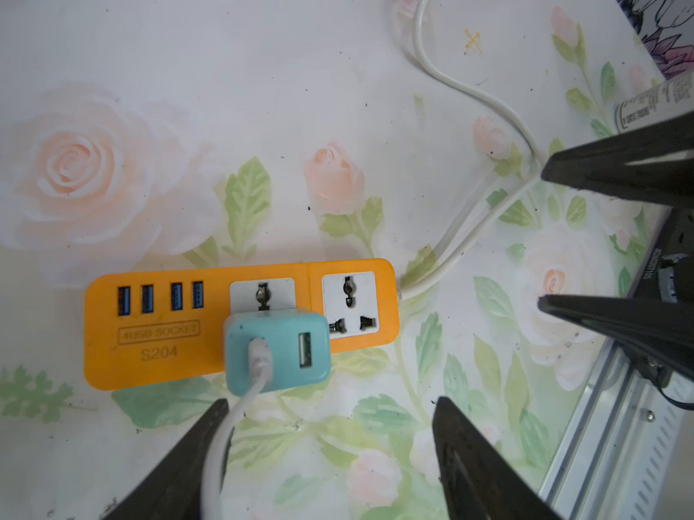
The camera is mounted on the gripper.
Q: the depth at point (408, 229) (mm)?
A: around 230 mm
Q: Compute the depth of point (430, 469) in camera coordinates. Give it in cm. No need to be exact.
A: around 21 cm
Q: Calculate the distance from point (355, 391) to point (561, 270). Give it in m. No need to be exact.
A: around 0.23 m
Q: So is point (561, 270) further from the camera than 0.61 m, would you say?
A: nope
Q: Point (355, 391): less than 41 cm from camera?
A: yep
